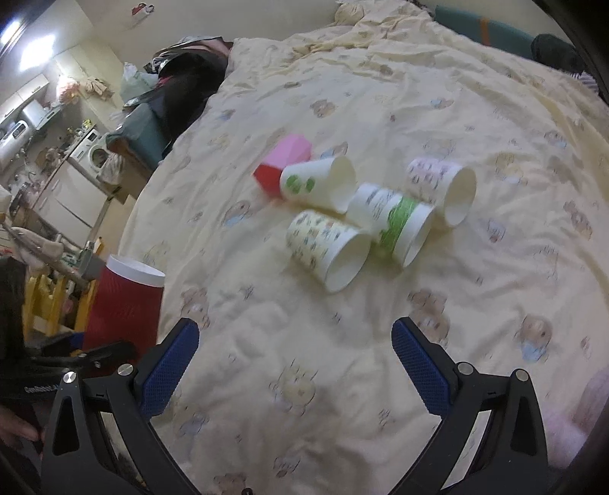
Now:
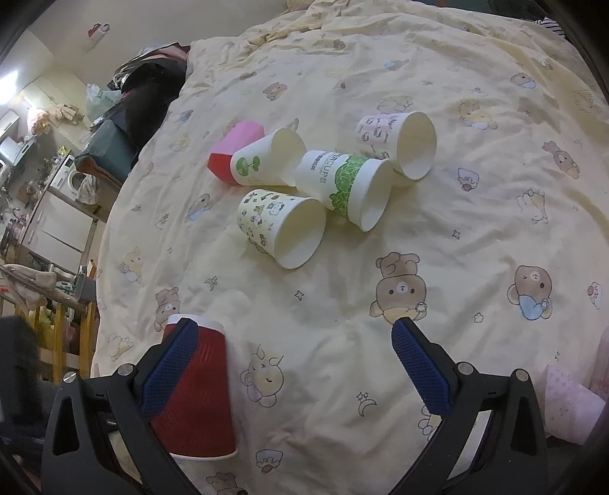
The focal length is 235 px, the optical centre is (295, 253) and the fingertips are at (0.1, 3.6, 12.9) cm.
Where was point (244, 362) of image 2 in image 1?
[275, 373]
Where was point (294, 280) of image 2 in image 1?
[333, 302]
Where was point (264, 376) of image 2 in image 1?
[296, 389]
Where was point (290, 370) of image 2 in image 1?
[322, 385]
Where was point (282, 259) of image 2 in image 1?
[327, 283]
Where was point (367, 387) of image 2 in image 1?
[389, 406]
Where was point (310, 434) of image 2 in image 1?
[330, 444]
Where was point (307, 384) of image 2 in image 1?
[335, 399]
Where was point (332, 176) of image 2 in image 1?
[385, 215]
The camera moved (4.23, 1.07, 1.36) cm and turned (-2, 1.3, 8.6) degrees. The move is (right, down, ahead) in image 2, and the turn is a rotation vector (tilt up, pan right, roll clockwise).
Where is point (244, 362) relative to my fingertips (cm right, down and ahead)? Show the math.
Same point in image 1: (275, 373)
Lens distortion: too large to triangulate
Depth by eye ≈ 20.6 cm
Right of the camera ≈ -4.9 cm
Down from the camera ≈ 10.5 cm
Offset = (right, down, depth) − fingertips = (-4.9, 10.5, 20.6) − (0.1, 3.6, 12.9) = (-5.0, 6.9, 7.7) cm
Would closing now pinch that exact spot? no
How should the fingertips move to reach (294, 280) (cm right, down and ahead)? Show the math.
Same point in image 1: (333, 302)
Lens distortion: small
With the camera's turn undone = (333, 302) rotated by (2, -1.3, -8.6) degrees = (334, 288)
Disparity in x = 334 − 294 = 40 px
Pixels from centre = 334 − 295 = 39 px
Depth = (focal length × move right − pixels from centre × move ahead) / disparity = (235 × 4.23 − 39 × 1.36) / 40 = (994.05 − 53.04) / 40 = 941.01 / 40 = 23.5 cm
Right of the camera = (x − centre x) × depth / focal length = (294 − 295) × 23.5 / 235 = -0.1 cm
Down from the camera = (y − centre y) × depth / focal length = (280 − 253) × 23.5 / 235 = 2.7 cm
Offset = (right, down, depth) − fingertips = (-0.1, 2.7, 23.5) − (0.1, 3.6, 12.9) = (-0.2, -0.9, 10.6) cm
Would closing now pinch that exact spot? no
